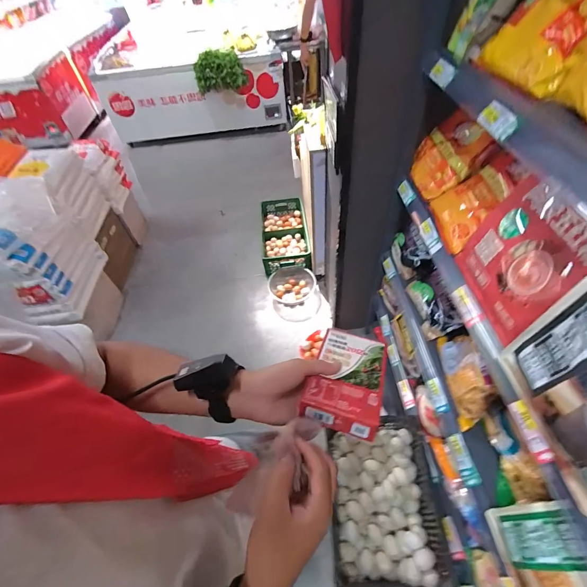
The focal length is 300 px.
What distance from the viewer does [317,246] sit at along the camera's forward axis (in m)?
1.75

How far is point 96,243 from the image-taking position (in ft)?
5.82

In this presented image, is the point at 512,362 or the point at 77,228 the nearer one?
the point at 512,362

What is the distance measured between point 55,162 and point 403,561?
89.40 inches

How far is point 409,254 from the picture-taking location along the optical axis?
1.07 m

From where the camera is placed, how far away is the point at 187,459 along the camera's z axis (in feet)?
1.18

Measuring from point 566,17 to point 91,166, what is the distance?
2378 mm

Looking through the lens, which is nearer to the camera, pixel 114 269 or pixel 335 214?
pixel 335 214

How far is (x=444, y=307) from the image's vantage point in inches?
36.41

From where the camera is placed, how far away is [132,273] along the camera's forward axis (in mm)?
2153

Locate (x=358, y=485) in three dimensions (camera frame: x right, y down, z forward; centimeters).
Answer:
(21.7, 63.4, 100.7)

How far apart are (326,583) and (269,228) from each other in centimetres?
187.1

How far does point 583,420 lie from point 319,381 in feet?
1.16

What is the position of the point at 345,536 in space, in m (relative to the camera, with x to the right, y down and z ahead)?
(0.156, 0.735, 0.921)

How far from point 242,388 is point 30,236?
1.46 m

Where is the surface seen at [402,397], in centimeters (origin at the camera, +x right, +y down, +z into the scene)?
(40.3, 38.5, 112.4)

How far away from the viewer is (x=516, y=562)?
1.871ft

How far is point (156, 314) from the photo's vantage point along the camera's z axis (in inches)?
81.18

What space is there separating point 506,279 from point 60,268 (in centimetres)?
169.8

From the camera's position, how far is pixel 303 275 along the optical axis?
1.89m

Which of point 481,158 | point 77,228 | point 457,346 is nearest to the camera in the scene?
point 481,158

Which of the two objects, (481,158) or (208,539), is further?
(481,158)

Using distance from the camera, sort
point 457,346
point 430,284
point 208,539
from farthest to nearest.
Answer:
point 430,284
point 457,346
point 208,539
